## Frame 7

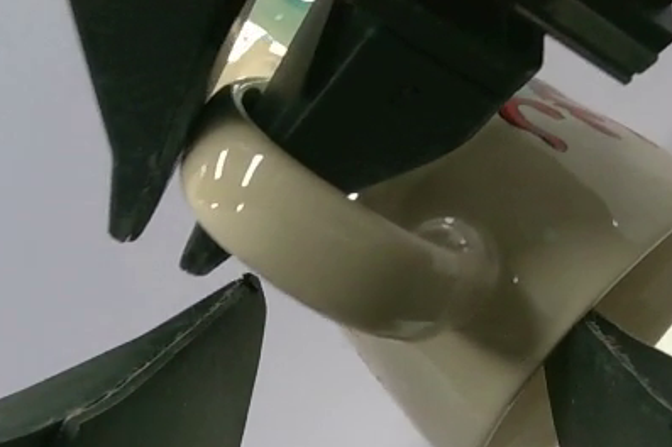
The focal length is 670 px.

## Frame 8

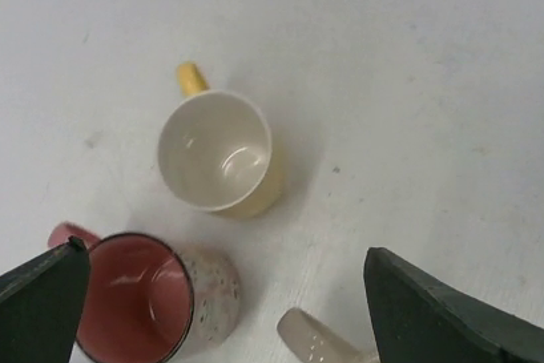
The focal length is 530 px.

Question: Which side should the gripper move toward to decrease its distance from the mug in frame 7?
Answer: right

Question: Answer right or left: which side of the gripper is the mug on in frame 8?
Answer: left

